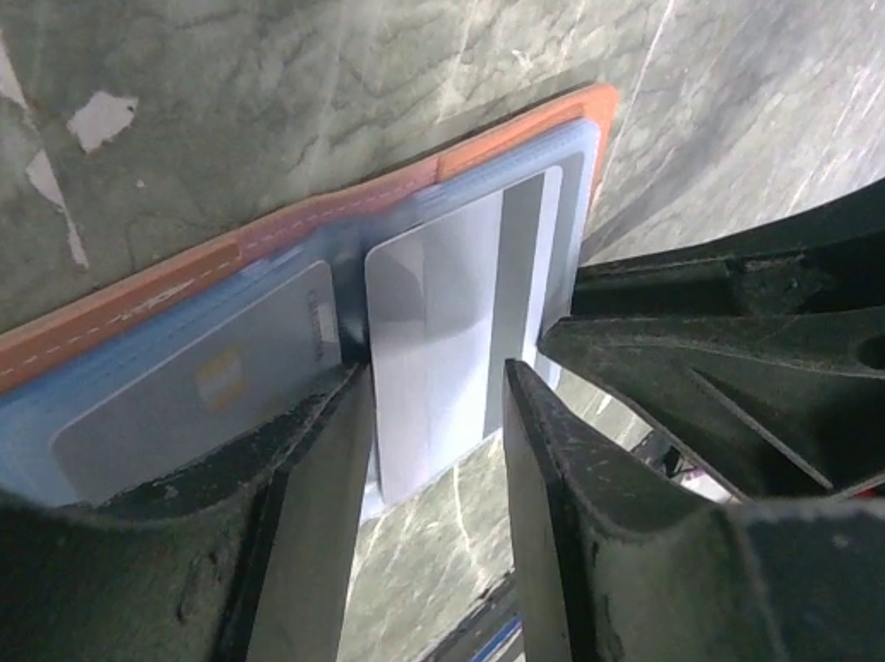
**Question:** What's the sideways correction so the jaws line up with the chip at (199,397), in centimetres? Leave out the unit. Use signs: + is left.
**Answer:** 4.6

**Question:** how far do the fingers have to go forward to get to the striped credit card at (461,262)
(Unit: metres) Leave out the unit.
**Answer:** 0.019

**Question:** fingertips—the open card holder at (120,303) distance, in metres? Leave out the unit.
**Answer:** 0.074

